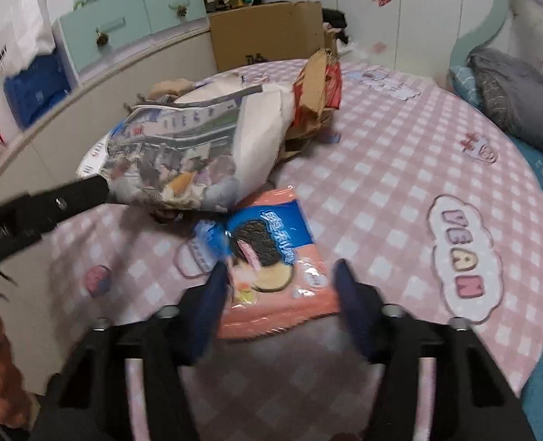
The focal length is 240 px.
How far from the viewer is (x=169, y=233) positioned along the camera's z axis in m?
0.162

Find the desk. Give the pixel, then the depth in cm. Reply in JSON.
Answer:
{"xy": [396, 167], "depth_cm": 17.4}

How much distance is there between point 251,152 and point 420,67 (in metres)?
1.662

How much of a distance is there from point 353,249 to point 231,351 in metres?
0.090

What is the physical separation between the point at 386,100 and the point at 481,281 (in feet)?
0.797

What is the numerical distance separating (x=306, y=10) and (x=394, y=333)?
107.4 cm

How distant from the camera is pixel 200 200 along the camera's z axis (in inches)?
5.20

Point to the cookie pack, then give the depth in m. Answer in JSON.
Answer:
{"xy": [275, 272], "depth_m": 0.123}

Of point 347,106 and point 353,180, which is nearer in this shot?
point 353,180

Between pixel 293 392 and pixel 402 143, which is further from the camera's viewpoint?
pixel 402 143

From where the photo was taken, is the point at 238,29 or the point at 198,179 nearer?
the point at 198,179

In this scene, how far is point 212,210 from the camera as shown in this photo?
137 millimetres

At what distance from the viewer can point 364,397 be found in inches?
3.33

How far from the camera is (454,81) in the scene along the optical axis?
3.159ft

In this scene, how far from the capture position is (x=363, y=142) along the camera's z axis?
200mm

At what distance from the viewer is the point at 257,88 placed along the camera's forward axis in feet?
0.534

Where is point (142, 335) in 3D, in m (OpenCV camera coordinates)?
(-0.045, 0.040, 0.067)

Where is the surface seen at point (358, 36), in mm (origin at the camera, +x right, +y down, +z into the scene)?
(549, -1169, 1125)

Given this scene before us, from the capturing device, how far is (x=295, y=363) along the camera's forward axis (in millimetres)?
102
